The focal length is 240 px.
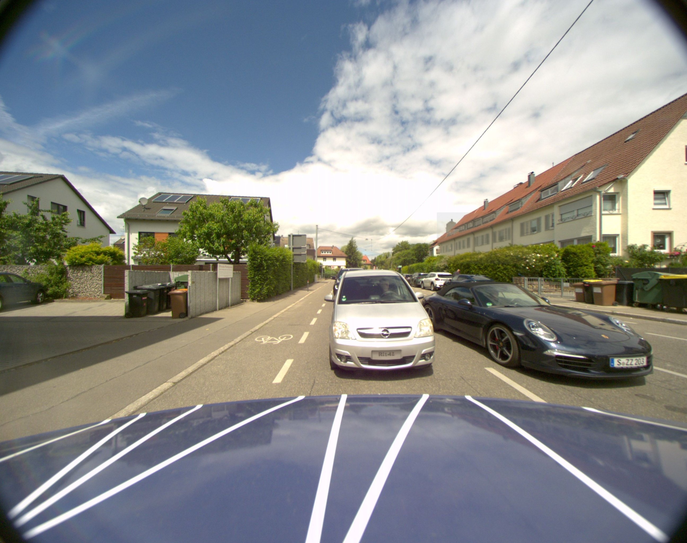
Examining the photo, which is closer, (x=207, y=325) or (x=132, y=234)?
(x=207, y=325)

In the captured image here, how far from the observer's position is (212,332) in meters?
6.91

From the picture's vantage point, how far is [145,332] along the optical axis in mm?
6739

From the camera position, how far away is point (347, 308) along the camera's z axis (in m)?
5.39

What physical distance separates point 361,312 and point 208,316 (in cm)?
736

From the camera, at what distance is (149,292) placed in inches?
338

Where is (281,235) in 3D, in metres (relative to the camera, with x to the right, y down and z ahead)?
(-16.01, -9.79, 60.98)

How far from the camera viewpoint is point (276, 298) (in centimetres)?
1510

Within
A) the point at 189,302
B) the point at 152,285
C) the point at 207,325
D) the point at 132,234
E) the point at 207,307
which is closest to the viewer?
the point at 207,325

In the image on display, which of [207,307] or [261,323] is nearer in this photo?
[261,323]

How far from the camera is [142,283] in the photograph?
30.5 feet

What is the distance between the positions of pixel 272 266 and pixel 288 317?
5.29 meters

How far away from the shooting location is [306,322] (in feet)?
27.3

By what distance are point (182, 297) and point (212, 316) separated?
1.41m

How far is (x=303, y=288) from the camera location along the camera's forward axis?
24.1 metres

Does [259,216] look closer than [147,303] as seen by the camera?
No

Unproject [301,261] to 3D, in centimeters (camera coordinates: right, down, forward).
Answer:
(-354, -106, 1973)

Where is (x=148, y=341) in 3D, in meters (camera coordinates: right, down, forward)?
(-4.88, 1.68, 6.00)

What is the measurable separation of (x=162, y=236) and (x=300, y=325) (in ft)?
74.7

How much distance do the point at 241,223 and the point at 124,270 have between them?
651 cm

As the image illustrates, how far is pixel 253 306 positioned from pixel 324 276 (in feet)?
122

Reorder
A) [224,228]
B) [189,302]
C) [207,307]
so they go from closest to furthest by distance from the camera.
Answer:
[189,302], [207,307], [224,228]

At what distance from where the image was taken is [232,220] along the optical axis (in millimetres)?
12250
